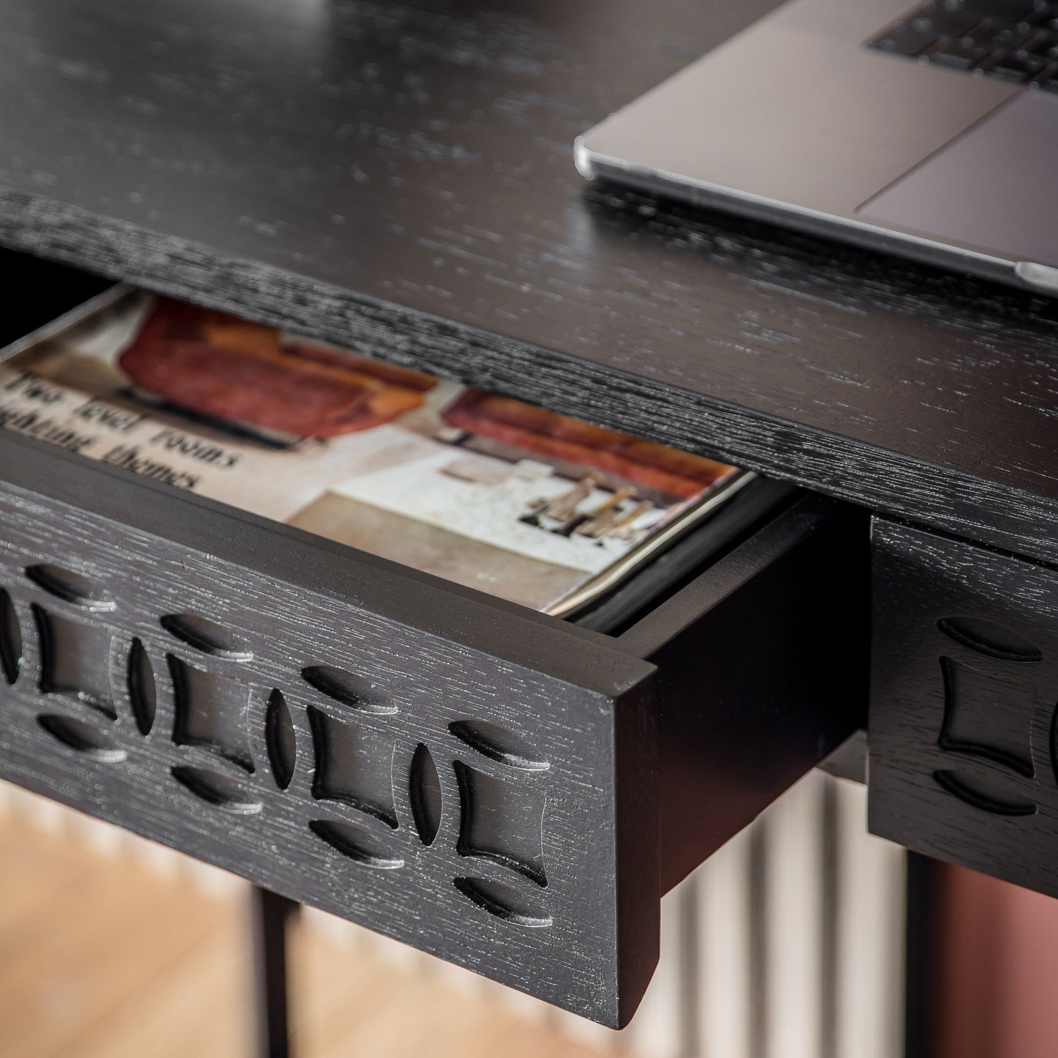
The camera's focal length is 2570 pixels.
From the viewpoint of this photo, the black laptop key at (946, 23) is 0.933 m away.
